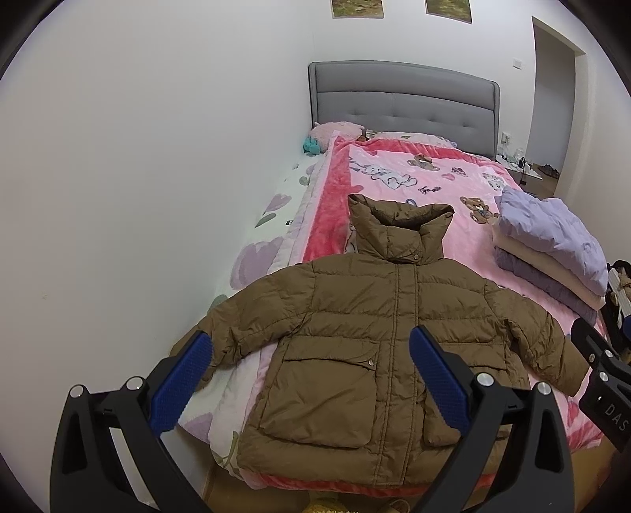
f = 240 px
[request] Tell me if the spot at (440, 146) is beyond 310 cm from the camera. True or false?
[reply] False.
[request] Which is farther out, the spot at (270, 430) or the spot at (477, 209)? Reply in plain English.
[reply] My answer is the spot at (477, 209).
[request] What is the depth value of the spot at (385, 115)? Reply in plain English.
[reply] 155.0 cm, roughly.
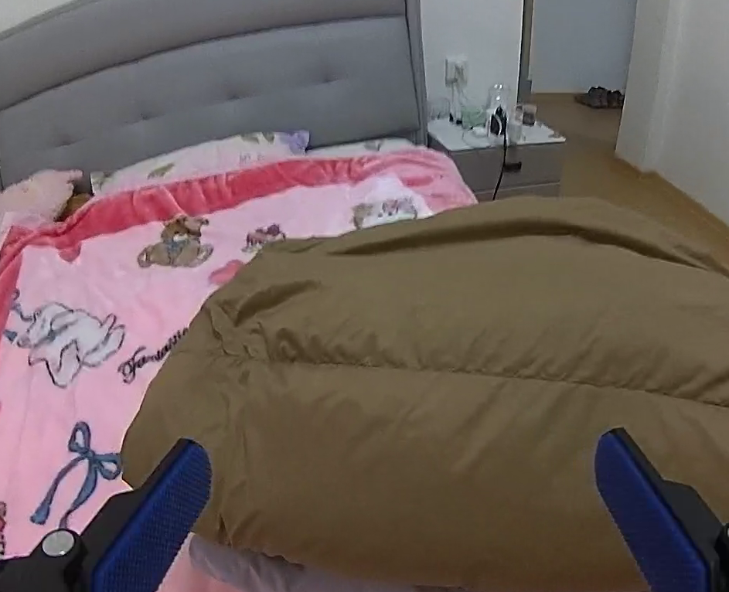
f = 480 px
[request] Tell me if the spot at (652, 533) is beyond 4 cm from the camera. True or false?
[reply] True.
[request] Which is farther out, the spot at (294, 175) or the spot at (509, 160)? Reply in plain English.
[reply] My answer is the spot at (509, 160).
[request] What is the depth value of the spot at (79, 48)? Reply in plain English.
[reply] 124.7 cm, roughly.
